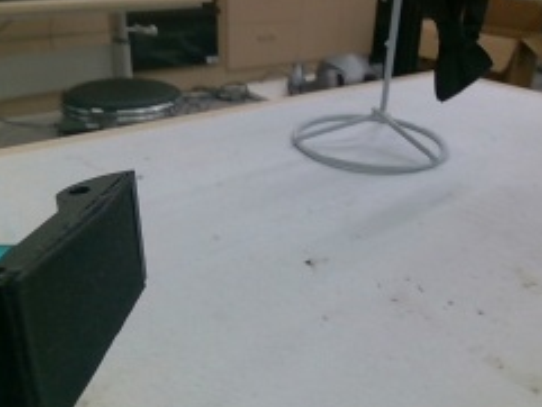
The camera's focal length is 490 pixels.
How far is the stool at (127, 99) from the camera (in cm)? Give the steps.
True size ≈ 29.8 cm
Edge pixels: (63, 110), (178, 91)
Size in pixels = √((178 − 63)² + (110 − 91)²) = 117 px
Distance = focal length × true size / size in pixels = 490 × 29.8 / 117 = 124.8 cm
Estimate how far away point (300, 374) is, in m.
0.194
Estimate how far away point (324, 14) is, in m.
3.424
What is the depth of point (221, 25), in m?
2.923
